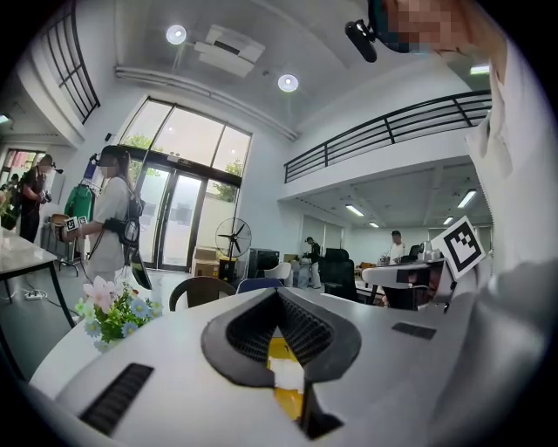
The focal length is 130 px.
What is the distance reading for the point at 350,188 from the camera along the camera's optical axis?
255.0 cm

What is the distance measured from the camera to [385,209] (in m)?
3.20

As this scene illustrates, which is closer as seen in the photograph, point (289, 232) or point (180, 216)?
point (180, 216)

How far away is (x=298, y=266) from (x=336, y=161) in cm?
255.0

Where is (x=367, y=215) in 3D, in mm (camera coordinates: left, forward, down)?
(-3064, 3879, -255)

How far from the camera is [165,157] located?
2.03m

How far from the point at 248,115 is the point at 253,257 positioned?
3493 mm

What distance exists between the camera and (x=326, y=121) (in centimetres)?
264.8

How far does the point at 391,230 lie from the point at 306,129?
15.308 ft

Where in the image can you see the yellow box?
(289,407)

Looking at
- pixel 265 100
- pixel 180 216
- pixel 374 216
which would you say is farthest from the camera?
pixel 374 216

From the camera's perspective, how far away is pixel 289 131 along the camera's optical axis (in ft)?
10.80

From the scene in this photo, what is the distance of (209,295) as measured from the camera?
857mm

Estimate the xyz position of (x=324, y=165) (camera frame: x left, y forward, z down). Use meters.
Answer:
(-1.042, 2.581, -1.227)

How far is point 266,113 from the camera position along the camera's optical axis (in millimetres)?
3053

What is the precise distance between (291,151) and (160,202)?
355.0 centimetres

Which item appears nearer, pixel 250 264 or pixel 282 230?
pixel 250 264

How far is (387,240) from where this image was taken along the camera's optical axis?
411.6cm
